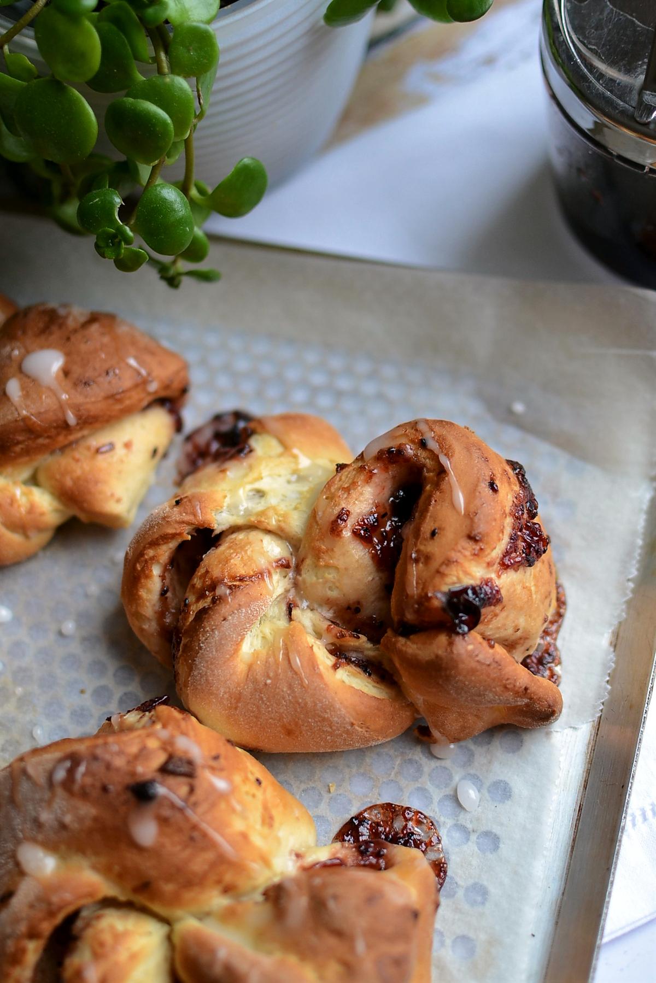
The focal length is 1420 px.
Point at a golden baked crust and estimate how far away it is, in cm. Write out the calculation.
Position in the image: (346, 587)
Edges: (125, 563), (562, 605)
Span in the image = sqrt((562 - 125)**2 + (605 - 563)**2) = 439 px
True span ~ 10.2 cm
Depth = focal length * true span / span in the image = 1420 * 10.2 / 439 = 33.0 cm
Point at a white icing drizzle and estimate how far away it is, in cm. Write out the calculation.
Position in the image: (445, 465)
Edges: (421, 420), (463, 514)
Span in the image = sqrt((463 - 421)**2 + (514 - 420)**2) = 103 px
True span ~ 2.4 cm
Depth = focal length * true span / span in the image = 1420 * 2.4 / 103 = 33.1 cm
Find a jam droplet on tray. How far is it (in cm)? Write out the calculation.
Position in the image: (397, 833)
Edges: (351, 817), (444, 851)
Span in the image = sqrt((444 - 351)**2 + (851 - 817)**2) = 99 px
True span ~ 2.3 cm
Depth = focal length * true span / span in the image = 1420 * 2.3 / 99 = 33.0 cm
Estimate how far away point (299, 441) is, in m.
0.360
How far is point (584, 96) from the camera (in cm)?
34.6
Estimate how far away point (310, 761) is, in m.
0.348
